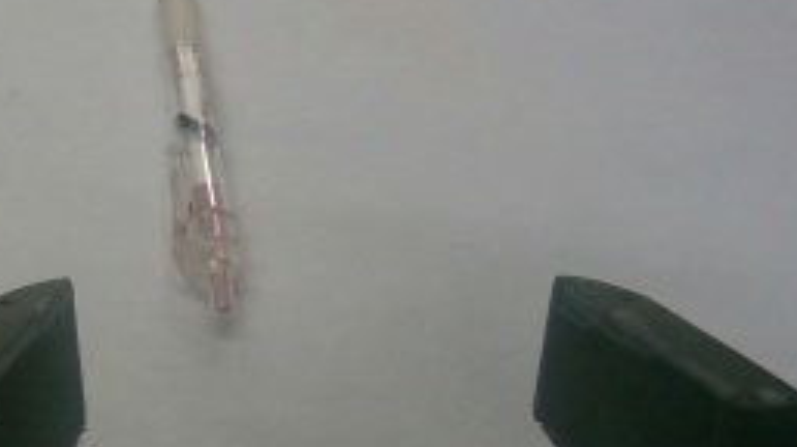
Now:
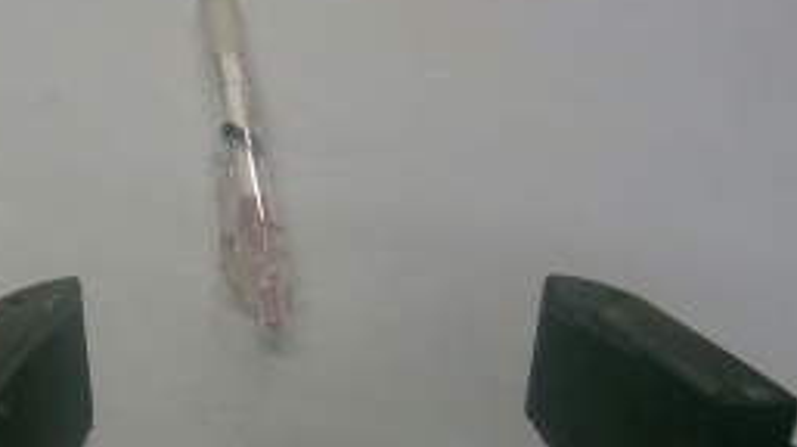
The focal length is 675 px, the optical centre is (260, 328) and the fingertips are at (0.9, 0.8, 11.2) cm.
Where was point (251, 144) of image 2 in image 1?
[205, 135]
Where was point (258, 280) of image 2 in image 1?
[209, 266]
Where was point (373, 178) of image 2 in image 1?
[326, 167]
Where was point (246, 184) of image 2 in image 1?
[198, 173]
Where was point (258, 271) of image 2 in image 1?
[209, 257]
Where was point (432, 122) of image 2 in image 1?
[387, 113]
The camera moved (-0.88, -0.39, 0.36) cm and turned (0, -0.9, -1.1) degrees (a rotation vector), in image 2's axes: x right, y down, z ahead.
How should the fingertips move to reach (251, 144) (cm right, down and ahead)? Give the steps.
Same point in image 1: (205, 135)
Lens distortion: small
Corrected for the turn = (205, 135) rotated by (0, 0.9, 1.1) degrees = (219, 134)
Disparity in x = 219 - 251 = -32 px
Pixels from centre = 219 - 260 = -41 px
Depth = (focal length · move right - pixels from centre · move ahead) / disparity = (675 · (-0.88) - (-41) · 0.36) / (-32) = (-594 - (-14.76)) / (-32) = -579.24 / (-32) = 18.1 cm
Right of the camera = (x - centre x) · depth / focal length = (251 - 260) · 18.1 / 675 = -0.2 cm
Down from the camera = (y - centre y) · depth / focal length = (144 - 328) · 18.1 / 675 = -4.9 cm
From the fingertips = (right, down, depth) - fingertips = (-0.2, -4.9, 18.1) - (0.9, 0.8, 11.2) = (-1.1, -5.7, 6.9) cm
Between the fingers? no
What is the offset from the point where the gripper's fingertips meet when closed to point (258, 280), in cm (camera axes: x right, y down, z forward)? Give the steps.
Same point in image 1: (209, 266)
Lens distortion: small
Corrected for the turn = (209, 266) rotated by (0, 0.9, 1.1) degrees = (221, 265)
Disparity in x = 221 - 258 = -37 px
Pixels from centre = 221 - 260 = -39 px
Depth = (focal length · move right - pixels from centre · move ahead) / disparity = (675 · (-0.88) - (-39) · 0.36) / (-37) = (-594 - (-14.04)) / (-37) = -579.96 / (-37) = 15.7 cm
Right of the camera = (x - centre x) · depth / focal length = (258 - 260) · 15.7 / 675 = 0.0 cm
Down from the camera = (y - centre y) · depth / focal length = (280 - 328) · 15.7 / 675 = -1.1 cm
From the fingertips = (right, down, depth) - fingertips = (0.0, -1.1, 15.7) - (0.9, 0.8, 11.2) = (-0.9, -1.9, 4.5) cm
Between the fingers? no
